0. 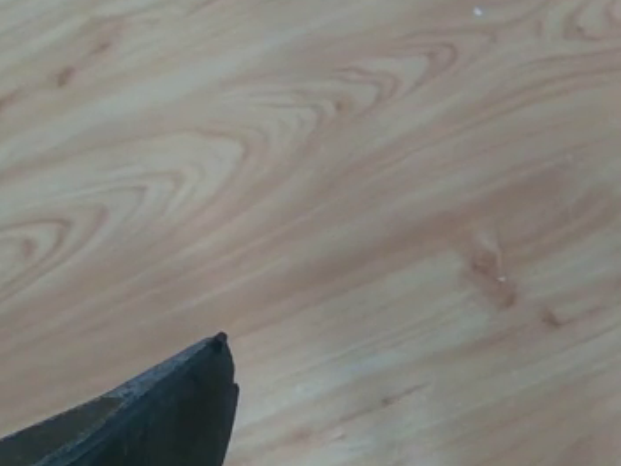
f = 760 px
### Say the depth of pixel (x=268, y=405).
Roughly 326 mm.

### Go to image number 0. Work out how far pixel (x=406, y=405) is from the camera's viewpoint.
Roughly 313 mm.

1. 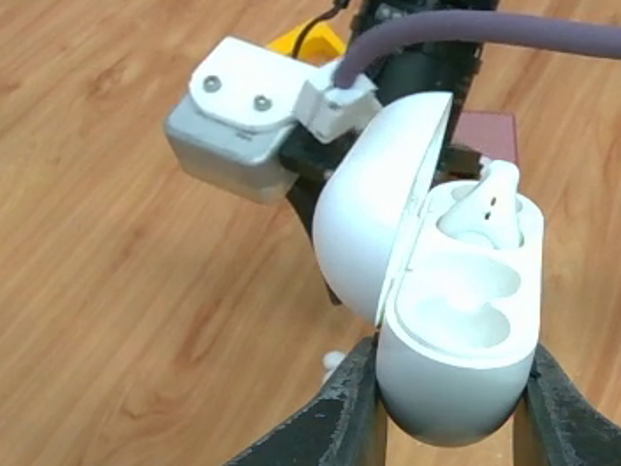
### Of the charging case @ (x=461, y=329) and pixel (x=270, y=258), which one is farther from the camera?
Pixel (x=270, y=258) is further away.

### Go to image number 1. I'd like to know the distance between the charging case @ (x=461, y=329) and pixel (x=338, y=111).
155 mm or so.

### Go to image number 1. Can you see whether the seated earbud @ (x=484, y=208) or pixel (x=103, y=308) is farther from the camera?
It would be pixel (x=103, y=308).

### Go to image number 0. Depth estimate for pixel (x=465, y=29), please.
Pixel (x=465, y=29) sits about 335 mm away.

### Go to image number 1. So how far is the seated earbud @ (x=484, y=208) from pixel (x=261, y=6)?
That's roughly 606 mm.

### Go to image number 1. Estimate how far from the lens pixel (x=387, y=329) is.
That's 109 mm.

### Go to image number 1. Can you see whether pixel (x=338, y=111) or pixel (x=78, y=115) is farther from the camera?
Probably pixel (x=78, y=115).

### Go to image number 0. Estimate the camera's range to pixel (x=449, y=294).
I'd estimate 317 mm.

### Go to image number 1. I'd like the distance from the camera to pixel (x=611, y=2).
The camera is 679 mm from pixel (x=611, y=2).

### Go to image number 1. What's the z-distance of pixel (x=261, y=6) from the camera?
Maybe 697 mm.

